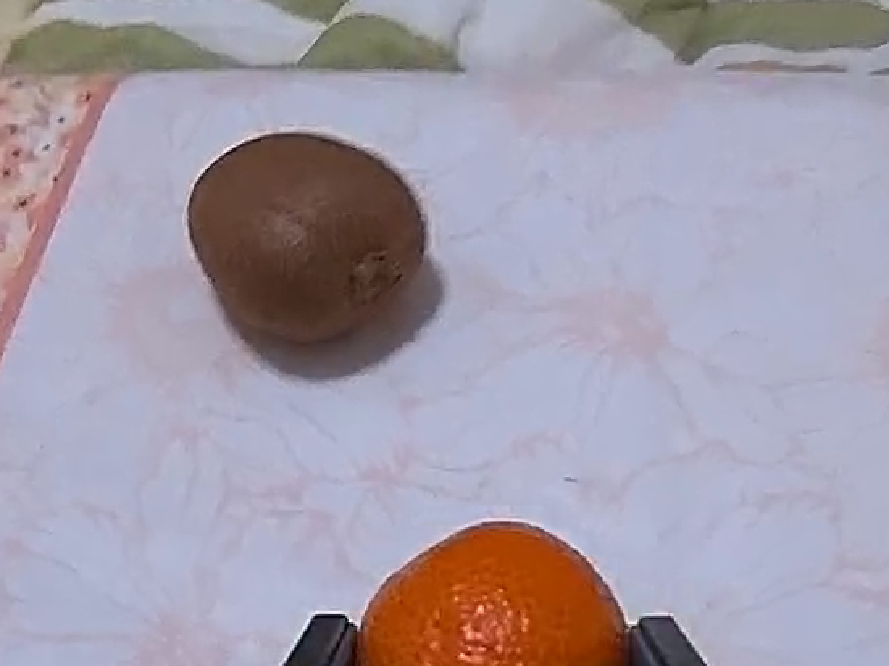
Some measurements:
Which way, left or right in the camera's view, would the small orange at (489, 645) move if kicked on the side turned away from the brown kiwi? Answer: left
If the small orange at (489, 645) got shoved toward the brown kiwi, would it move to the right from the camera's view? Answer: no
With only the camera's flash as light, would the brown kiwi receive more flash light than the small orange at (489, 645)? Answer: no
